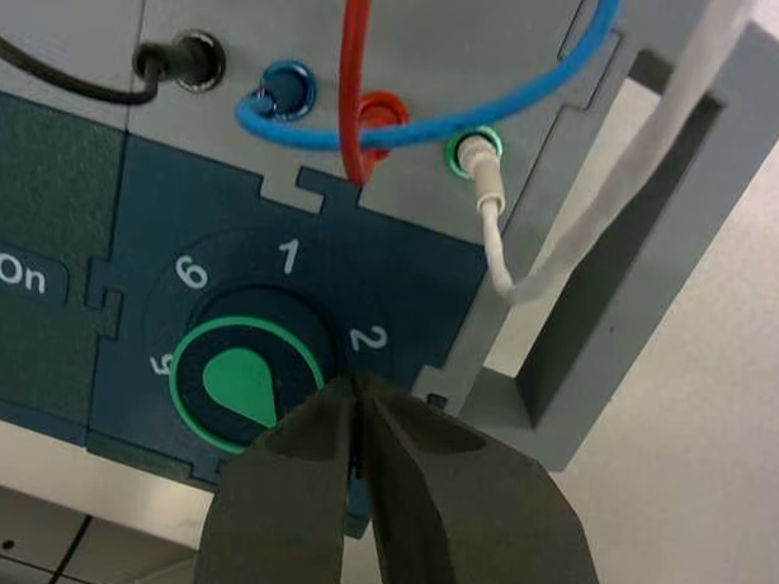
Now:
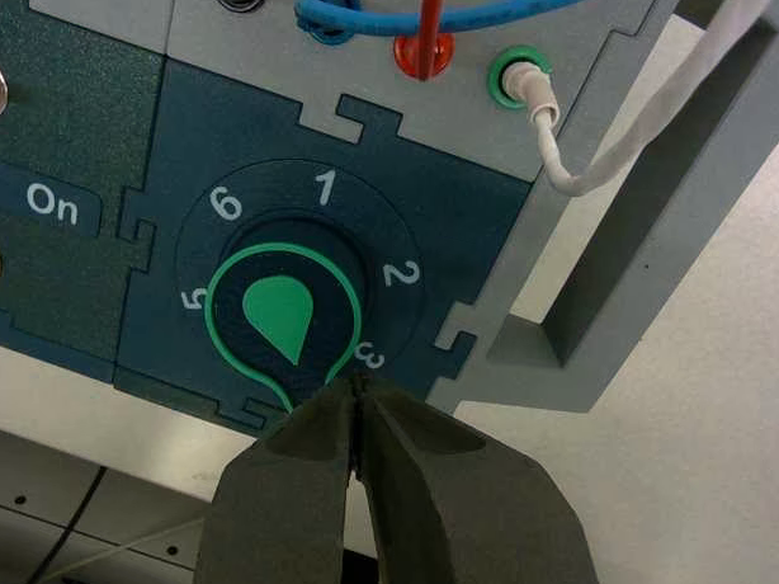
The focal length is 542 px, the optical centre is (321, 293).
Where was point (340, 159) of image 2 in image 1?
[303, 228]
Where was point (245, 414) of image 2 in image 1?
[219, 476]
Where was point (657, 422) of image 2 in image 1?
[643, 463]
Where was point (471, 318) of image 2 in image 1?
[440, 381]
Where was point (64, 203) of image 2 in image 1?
[31, 273]
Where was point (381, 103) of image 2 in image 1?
[340, 175]
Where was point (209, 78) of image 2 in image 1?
[171, 152]
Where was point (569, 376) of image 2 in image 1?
[540, 436]
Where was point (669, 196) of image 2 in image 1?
[629, 260]
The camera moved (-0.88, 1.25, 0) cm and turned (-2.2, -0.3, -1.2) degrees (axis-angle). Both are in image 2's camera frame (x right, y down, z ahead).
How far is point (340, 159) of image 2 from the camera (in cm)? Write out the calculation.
Match in image 1: (303, 228)
Lens distortion: small
Corrected for the turn = (303, 228) rotated by (2.2, 0.3, 1.2) degrees = (307, 206)
Disparity in y = 206 - 159 = 47 px
Pixels from centre = 206 - 293 = -87 px
Depth = (focal length · move down - pixels from centre · move ahead) / disparity = (542 · 1.25 - (-87) · 0) / 47 = (677.5 - 0) / 47 = 677.5 / 47 = 14.4 cm
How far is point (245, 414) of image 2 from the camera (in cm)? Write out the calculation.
Match in image 1: (219, 476)
Lens distortion: small
Corrected for the turn = (219, 476) rotated by (2.2, 0.3, 1.2) degrees = (220, 451)
Disparity in y = 451 - 414 = 37 px
Pixels from centre = 451 - 293 = 158 px
Depth = (focal length · move down - pixels from centre · move ahead) / disparity = (542 · 1.25 - 158 · 0) / 37 = (677.5 - 0) / 37 = 677.5 / 37 = 18.3 cm
